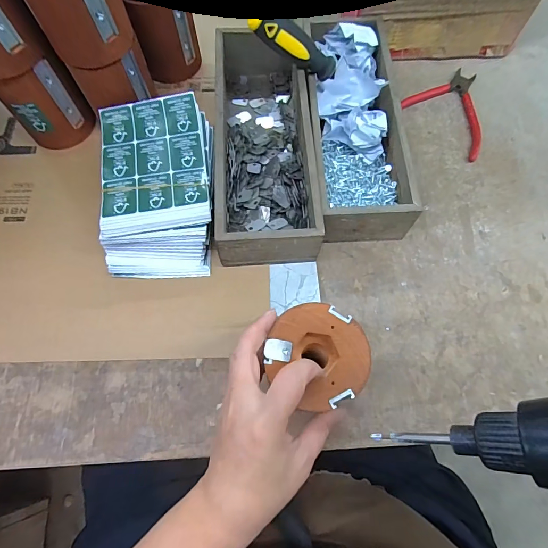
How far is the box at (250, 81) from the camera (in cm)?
40.4
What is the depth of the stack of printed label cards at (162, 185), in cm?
37.6
